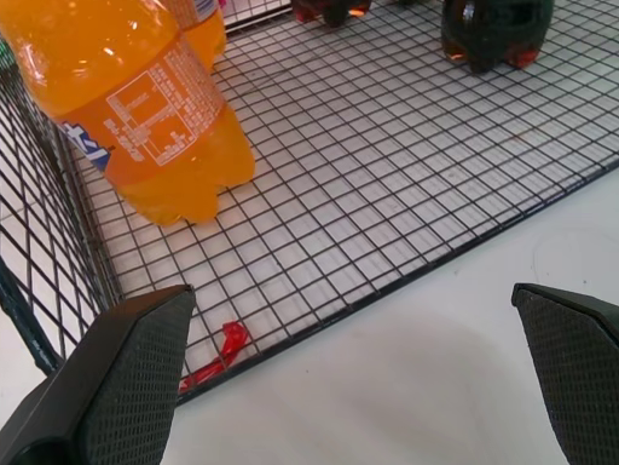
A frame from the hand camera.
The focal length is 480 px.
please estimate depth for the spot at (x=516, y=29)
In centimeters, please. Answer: 26.0
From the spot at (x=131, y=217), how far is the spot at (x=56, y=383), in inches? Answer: 7.4
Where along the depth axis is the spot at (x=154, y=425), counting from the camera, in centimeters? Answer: 7.7
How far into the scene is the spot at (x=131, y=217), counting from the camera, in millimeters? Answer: 242
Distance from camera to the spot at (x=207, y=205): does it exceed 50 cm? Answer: no
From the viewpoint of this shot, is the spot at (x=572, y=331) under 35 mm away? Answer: no
